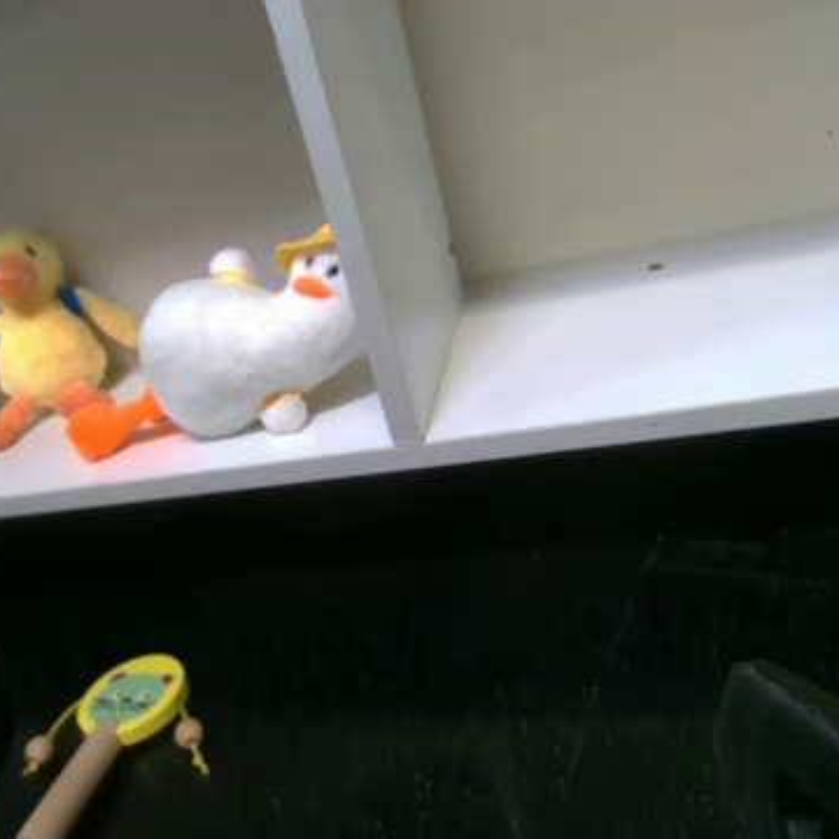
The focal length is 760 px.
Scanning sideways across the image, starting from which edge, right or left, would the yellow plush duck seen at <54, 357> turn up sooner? Left
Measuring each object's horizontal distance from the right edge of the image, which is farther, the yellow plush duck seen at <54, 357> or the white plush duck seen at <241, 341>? The yellow plush duck
